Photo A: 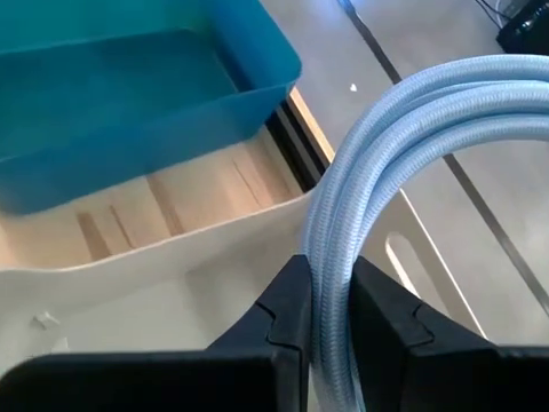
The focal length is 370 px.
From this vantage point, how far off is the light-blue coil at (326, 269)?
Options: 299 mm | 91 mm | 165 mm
91 mm
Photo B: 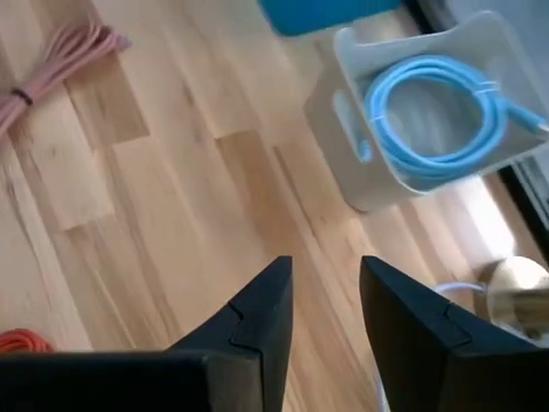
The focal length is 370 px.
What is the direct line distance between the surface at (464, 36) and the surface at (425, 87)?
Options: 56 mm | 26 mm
56 mm
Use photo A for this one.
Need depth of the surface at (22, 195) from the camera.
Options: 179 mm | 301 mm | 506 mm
179 mm
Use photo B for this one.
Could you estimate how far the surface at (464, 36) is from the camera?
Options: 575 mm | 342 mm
342 mm
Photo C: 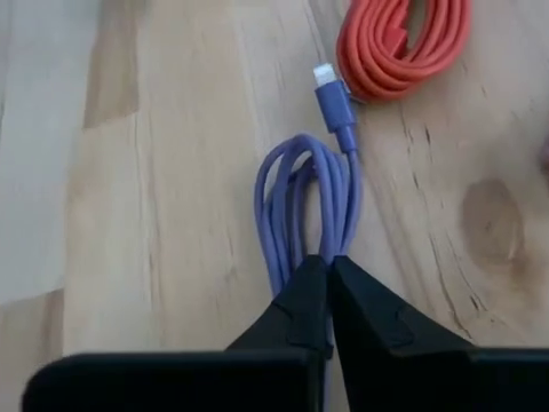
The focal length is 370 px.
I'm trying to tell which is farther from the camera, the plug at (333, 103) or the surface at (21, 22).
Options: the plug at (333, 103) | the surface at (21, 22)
the surface at (21, 22)
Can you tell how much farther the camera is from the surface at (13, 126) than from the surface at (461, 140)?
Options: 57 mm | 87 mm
57 mm
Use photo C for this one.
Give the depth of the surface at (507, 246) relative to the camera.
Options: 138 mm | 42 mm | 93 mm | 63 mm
93 mm
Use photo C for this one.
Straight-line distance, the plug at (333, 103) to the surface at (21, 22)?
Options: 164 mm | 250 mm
164 mm
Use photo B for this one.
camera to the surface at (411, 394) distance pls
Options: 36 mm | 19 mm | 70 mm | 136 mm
70 mm
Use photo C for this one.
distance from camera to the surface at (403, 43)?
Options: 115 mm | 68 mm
115 mm
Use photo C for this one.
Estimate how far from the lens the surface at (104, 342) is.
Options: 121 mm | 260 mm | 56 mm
121 mm
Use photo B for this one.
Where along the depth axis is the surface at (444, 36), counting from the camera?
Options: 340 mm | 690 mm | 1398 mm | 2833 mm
340 mm
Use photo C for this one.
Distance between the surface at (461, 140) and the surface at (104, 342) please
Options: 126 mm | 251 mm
126 mm
